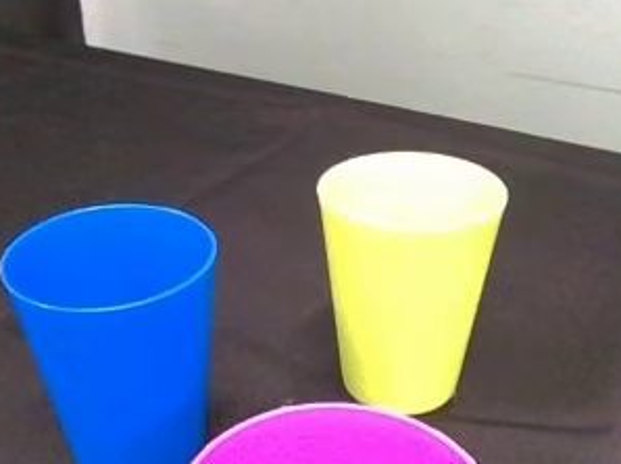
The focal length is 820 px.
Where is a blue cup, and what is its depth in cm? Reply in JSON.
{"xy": [111, 281], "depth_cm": 28.2}
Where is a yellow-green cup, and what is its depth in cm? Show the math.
Location: (390, 348)
Opposite edges: (328, 258), (477, 298)
Span in the image = √((477 - 328)² + (298 - 258)²) = 154 px
Real span ≈ 5.2 cm
Depth = focal length × real span / span in the image = 820 × 5.2 / 154 = 27.7 cm
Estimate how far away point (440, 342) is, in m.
0.282
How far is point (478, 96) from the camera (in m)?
0.817
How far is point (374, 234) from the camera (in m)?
0.256
